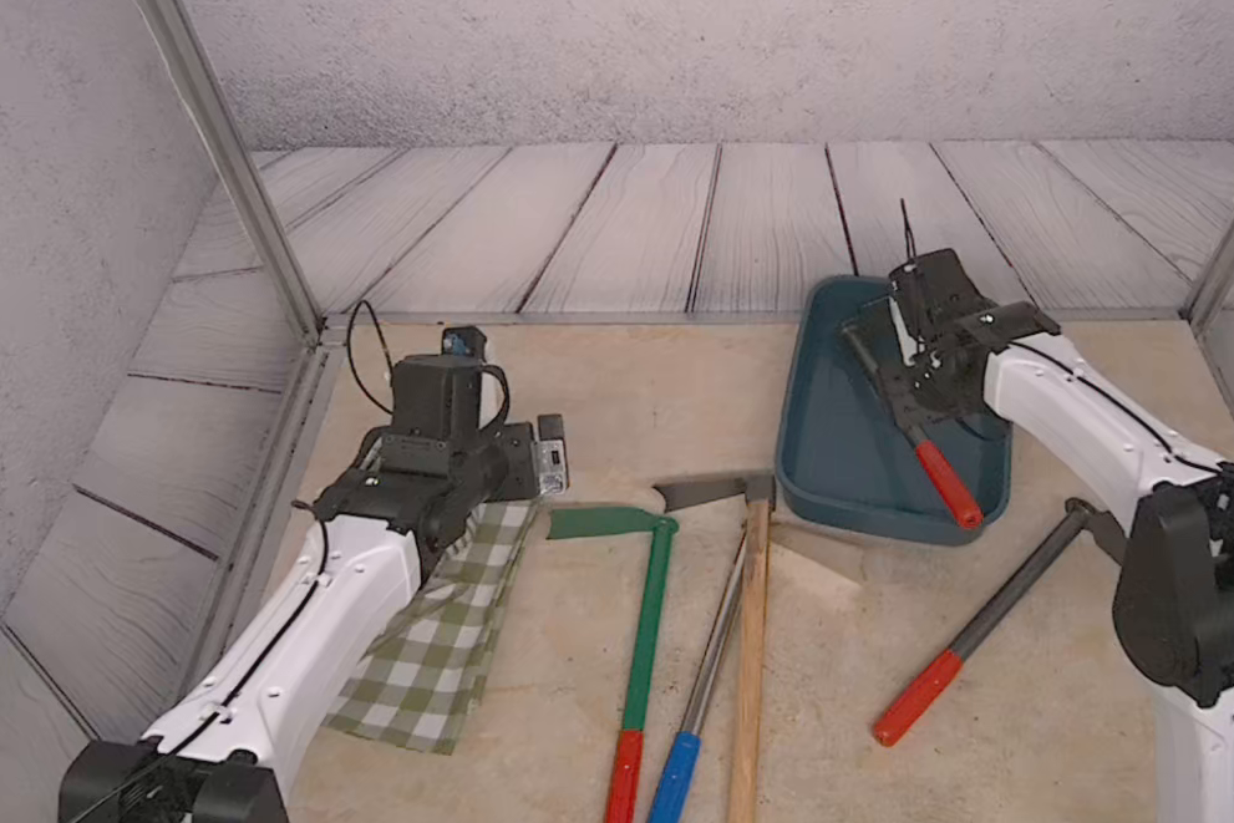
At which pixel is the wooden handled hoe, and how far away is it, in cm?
(690, 487), 103.9 cm
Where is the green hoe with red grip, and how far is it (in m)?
(625, 778), 0.836 m
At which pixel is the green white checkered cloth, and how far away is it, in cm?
(425, 686), 90.7 cm
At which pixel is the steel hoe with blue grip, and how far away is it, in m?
(675, 771), 0.851 m
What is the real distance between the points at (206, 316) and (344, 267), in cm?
21.0
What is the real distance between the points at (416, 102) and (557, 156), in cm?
16.3
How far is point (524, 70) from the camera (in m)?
1.014
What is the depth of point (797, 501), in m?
0.995
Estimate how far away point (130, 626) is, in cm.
89.2
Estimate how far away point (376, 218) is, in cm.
115.8
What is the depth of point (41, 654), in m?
0.767
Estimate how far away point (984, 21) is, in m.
0.969
